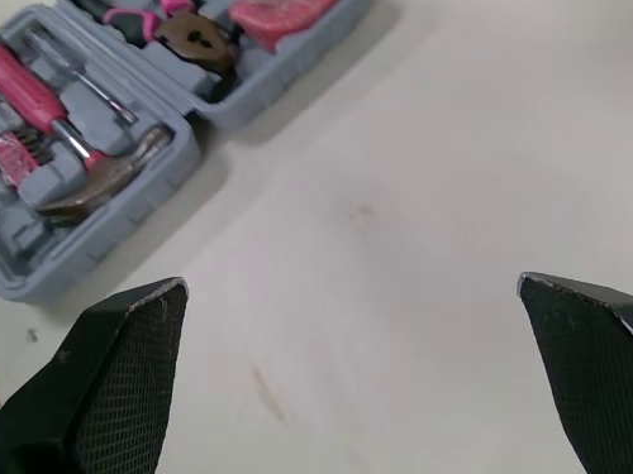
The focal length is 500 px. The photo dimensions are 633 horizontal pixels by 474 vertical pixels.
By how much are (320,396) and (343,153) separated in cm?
10.9

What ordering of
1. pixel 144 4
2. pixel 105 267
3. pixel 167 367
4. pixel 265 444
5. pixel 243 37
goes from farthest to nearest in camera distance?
pixel 144 4 → pixel 243 37 → pixel 105 267 → pixel 265 444 → pixel 167 367

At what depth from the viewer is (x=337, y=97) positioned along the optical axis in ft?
0.805

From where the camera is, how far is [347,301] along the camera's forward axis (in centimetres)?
20.0

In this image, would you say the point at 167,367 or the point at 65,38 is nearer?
the point at 167,367

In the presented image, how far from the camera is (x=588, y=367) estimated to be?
0.256ft

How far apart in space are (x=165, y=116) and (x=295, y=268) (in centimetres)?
10.7

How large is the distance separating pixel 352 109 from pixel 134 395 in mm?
194

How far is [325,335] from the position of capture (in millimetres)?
196

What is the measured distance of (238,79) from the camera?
0.264m

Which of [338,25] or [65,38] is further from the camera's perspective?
[65,38]

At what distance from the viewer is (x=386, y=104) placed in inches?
9.30

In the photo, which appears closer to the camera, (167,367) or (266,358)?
(167,367)

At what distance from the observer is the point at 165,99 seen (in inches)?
10.11

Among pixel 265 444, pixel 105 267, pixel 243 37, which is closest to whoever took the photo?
pixel 265 444

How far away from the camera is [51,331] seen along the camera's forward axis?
228mm

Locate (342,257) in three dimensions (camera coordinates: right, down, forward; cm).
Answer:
(1.1, 0.9, 20.9)

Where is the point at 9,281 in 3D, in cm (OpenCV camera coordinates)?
(-14.5, 2.1, 22.9)

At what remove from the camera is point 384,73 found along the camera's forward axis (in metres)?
0.245

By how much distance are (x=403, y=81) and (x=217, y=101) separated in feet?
0.310

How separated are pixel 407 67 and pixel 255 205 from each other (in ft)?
0.328

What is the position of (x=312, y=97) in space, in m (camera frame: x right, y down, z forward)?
(-0.002, -0.069, 0.249)
